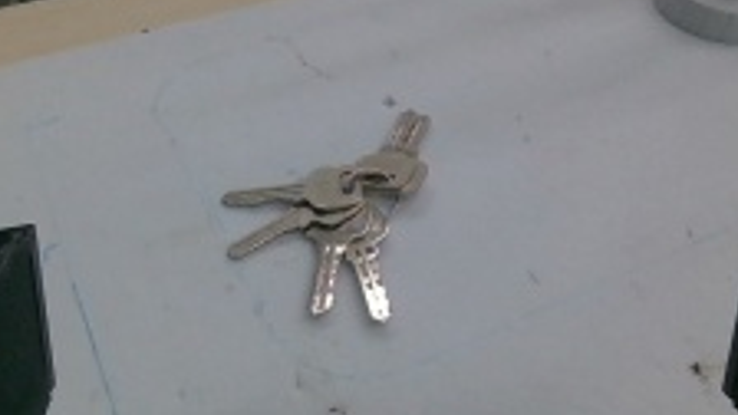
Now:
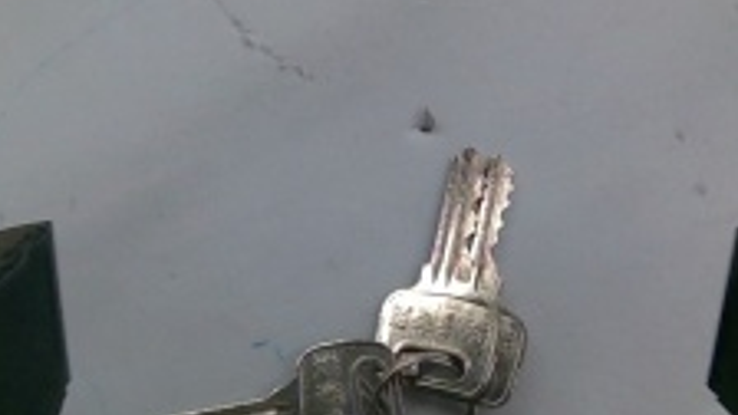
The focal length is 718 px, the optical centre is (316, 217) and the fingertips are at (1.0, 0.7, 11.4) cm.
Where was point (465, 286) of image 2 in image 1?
[399, 152]
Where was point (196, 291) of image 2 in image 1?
[261, 146]
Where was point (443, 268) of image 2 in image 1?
[389, 147]
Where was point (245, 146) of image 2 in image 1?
[296, 99]
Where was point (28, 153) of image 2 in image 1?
[184, 91]
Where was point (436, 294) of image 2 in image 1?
[384, 155]
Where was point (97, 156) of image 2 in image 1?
[219, 95]
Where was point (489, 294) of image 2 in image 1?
[411, 158]
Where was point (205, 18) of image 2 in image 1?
[283, 53]
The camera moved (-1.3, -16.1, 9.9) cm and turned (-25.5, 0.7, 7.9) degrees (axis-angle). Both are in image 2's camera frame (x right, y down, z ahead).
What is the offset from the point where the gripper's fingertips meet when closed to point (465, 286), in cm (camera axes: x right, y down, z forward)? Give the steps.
In image 1: (399, 152)
Lens distortion: small
With the camera's turn undone = (399, 152) rotated by (25.5, -0.7, -7.9) degrees = (367, -220)
Parallax in y = -220 - 286 = -506 px
Pixels from centre = -220 - 217 = -437 px
Depth = (focal length * move down - pixels from centre * move ahead) / parallax = (718 * (-16.1) - (-437) * 9.9) / (-506) = (-11559.8 - (-4326.3)) / (-506) = -7233.5 / (-506) = 14.3 cm
Right of the camera = (x - centre x) * depth / focal length = (465 - 316) * 14.3 / 718 = 3.0 cm
Down from the camera = (y - centre y) * depth / focal length = (286 - 217) * 14.3 / 718 = 1.4 cm
From the fingertips = (right, down, depth) - fingertips = (3.0, 1.4, 14.3) - (1.0, 0.7, 11.4) = (2.0, 0.7, 2.9) cm
Is that point where the fingertips would close? no
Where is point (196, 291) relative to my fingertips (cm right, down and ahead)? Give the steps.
In image 1: (261, 146)
Lens distortion: small
With the camera's turn undone = (261, 146) rotated by (25.5, -0.7, -7.9) degrees = (207, -205)
Parallax in y = -205 - 291 = -496 px
Pixels from centre = -205 - 217 = -422 px
Depth = (focal length * move down - pixels from centre * move ahead) / parallax = (718 * (-16.1) - (-422) * 9.9) / (-496) = (-11559.8 - (-4177.8)) / (-496) = -7382 / (-496) = 14.9 cm
Right of the camera = (x - centre x) * depth / focal length = (196 - 316) * 14.9 / 718 = -2.5 cm
Down from the camera = (y - centre y) * depth / focal length = (291 - 217) * 14.9 / 718 = 1.5 cm
From the fingertips = (right, down, depth) - fingertips = (-2.5, 1.5, 14.9) - (1.0, 0.7, 11.4) = (-3.5, 0.8, 3.5) cm
Is that point where the fingertips would close? no
